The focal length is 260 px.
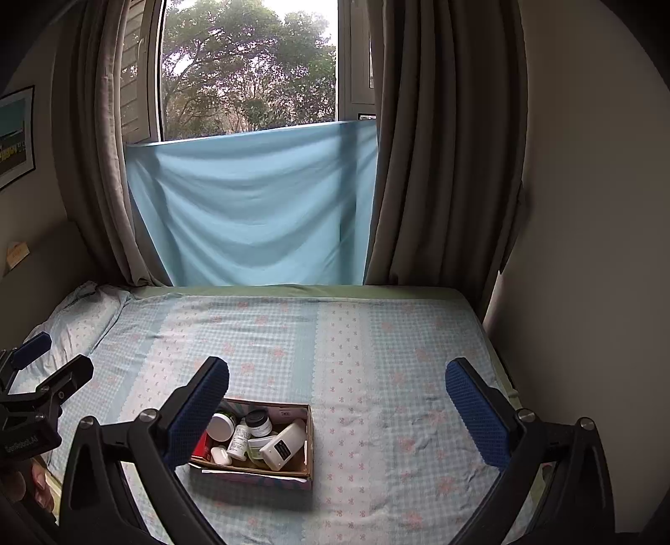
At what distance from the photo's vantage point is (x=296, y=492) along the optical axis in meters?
0.433

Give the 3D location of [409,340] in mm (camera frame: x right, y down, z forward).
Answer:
(245, 188, 808)

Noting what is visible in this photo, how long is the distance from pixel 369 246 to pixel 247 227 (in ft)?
1.822

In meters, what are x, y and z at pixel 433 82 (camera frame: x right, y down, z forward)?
(0.298, -0.603, 0.571)

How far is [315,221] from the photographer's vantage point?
3.670 feet

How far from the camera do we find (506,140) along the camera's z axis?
60.6 cm

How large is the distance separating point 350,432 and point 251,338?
44.2 cm

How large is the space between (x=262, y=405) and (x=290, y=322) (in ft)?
1.223

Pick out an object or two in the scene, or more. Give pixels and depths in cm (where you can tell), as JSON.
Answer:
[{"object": "wall", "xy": [586, 251]}, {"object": "small cardboard box", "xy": [309, 436], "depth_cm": 47.8}, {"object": "white flat bottle", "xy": [284, 445], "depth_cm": 46.9}]

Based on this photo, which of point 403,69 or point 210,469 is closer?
point 210,469

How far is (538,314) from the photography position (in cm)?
69.1

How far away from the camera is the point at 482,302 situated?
3.274 ft

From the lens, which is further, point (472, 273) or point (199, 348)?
point (472, 273)

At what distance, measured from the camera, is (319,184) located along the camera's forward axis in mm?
1030

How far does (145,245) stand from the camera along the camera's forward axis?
1.059m

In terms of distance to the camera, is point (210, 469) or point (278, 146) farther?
point (278, 146)

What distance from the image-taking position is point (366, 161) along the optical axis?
3.128ft

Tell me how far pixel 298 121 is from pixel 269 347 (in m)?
0.867
